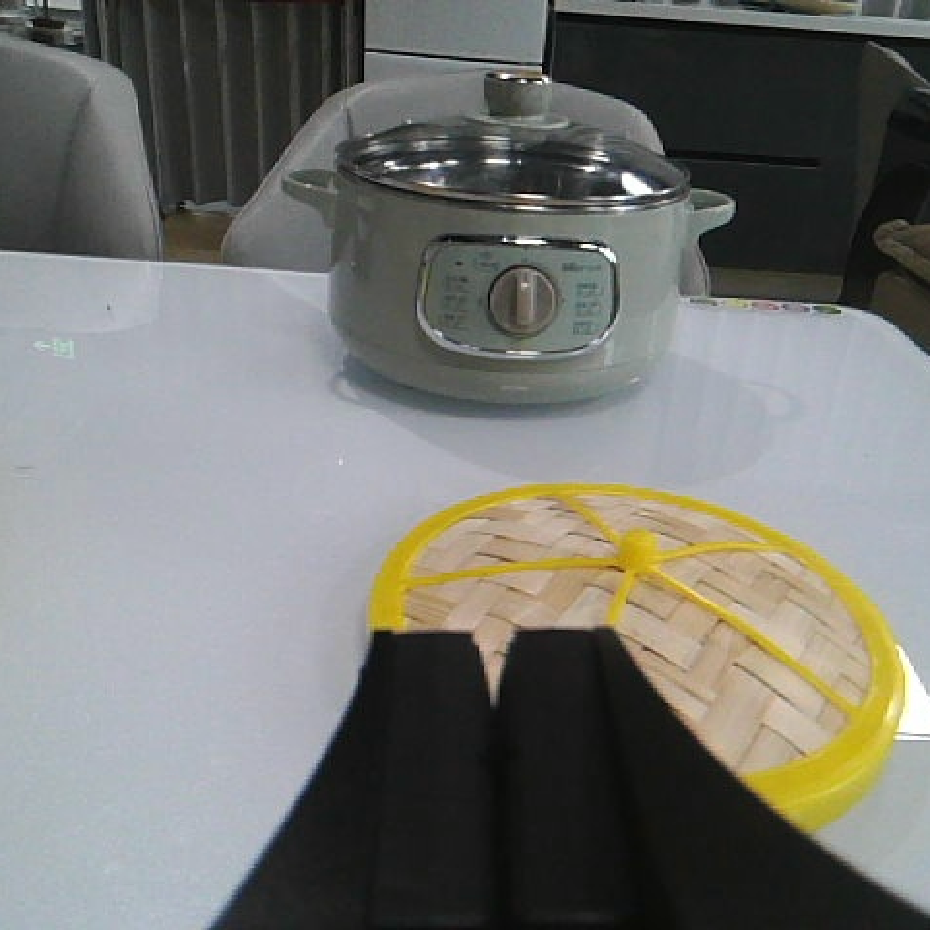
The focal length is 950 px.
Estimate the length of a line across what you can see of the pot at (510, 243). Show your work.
Actual size ~ 25.9 cm
Edges: (340, 145), (659, 355)
Size in the image = sqrt((659 - 340)**2 + (355 - 145)**2) = 382 px
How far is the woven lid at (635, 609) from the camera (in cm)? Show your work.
Actual size ~ 21.6 cm
Edges: (432, 519), (896, 725)
Size in the image = sqrt((896 - 432)**2 + (725 - 519)**2) = 508 px
Distance = focal length * actual size / size in the image = 950 * 21.6 / 508 = 40.4 cm
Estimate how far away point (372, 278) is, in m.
0.602
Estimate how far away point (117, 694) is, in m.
0.371
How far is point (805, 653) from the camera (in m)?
0.376
